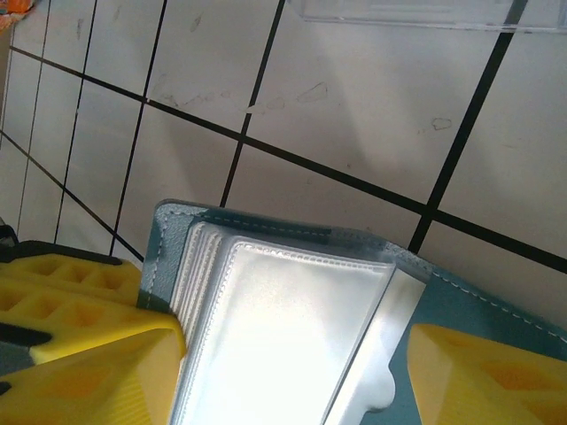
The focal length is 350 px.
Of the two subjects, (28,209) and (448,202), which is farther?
(28,209)

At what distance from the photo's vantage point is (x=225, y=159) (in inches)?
7.35

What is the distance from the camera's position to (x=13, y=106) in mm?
398

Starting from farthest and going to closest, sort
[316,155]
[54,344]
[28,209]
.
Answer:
[28,209] → [316,155] → [54,344]

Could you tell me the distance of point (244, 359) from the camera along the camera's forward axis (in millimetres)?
118

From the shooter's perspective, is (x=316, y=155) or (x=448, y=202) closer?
(x=448, y=202)

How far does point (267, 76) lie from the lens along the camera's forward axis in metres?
0.17

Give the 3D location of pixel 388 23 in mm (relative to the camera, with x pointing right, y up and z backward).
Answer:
(40, 74, -132)

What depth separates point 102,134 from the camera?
270mm

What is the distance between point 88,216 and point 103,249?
0.04 meters

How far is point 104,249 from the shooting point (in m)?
0.27

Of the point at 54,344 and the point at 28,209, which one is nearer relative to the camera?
the point at 54,344

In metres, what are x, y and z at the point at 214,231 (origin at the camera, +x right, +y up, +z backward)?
(-0.019, -0.004, -0.100)

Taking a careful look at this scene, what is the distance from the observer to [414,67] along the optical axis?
0.13m

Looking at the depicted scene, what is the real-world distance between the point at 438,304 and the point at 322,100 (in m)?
0.09

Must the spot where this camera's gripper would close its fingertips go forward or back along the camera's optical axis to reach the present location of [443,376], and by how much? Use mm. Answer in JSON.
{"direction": "back", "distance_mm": 21}

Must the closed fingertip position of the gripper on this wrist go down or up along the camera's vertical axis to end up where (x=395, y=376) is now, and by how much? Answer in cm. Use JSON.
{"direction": "down", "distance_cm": 2.4}

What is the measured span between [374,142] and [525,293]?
7.2cm

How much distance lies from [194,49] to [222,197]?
0.09 m

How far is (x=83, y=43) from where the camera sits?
0.951 ft

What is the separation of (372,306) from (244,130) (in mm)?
107

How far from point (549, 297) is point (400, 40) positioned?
100 millimetres

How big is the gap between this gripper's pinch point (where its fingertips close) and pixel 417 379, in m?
0.03

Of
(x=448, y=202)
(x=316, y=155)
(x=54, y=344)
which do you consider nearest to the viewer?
(x=54, y=344)

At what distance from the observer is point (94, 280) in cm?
12.3

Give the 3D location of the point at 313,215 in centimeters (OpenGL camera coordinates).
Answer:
(1.3, 0.0, -15.3)

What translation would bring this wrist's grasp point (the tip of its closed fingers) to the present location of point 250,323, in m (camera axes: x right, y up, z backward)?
(-0.013, 0.000, -0.019)
